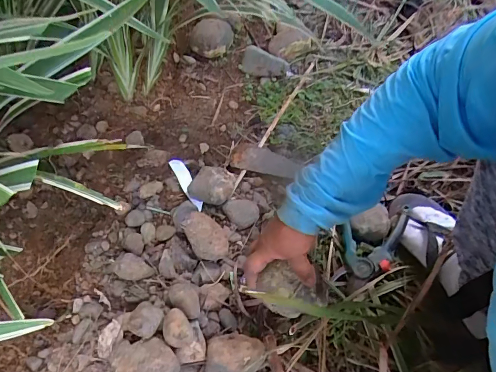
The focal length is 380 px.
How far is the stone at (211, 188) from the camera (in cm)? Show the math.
Edges: (194, 177), (231, 192)
Real size ≈ 7.0 cm
Apparent size = √((231 − 194)² + (192 − 177)²) = 40 px
Depth = focal length × real size / apparent size = 380 × 7.0 / 40 = 66.5 cm
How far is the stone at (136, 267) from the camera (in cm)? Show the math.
Edges: (112, 270), (155, 270)
Real size ≈ 6.5 cm
Apparent size = 155 − 112 = 43 px
Depth = focal length × real size / apparent size = 380 × 6.5 / 43 = 57.4 cm
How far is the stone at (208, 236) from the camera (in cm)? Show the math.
Edges: (204, 213), (204, 260)
Real size ≈ 7.3 cm
Apparent size = 260 − 213 = 47 px
Depth = focal length × real size / apparent size = 380 × 7.3 / 47 = 59.0 cm
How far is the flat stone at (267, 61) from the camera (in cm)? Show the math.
Edges: (242, 56), (286, 74)
Real size ≈ 10.4 cm
Apparent size = √((286 − 242)² + (74 − 56)²) = 48 px
Depth = focal length × real size / apparent size = 380 × 10.4 / 48 = 82.3 cm
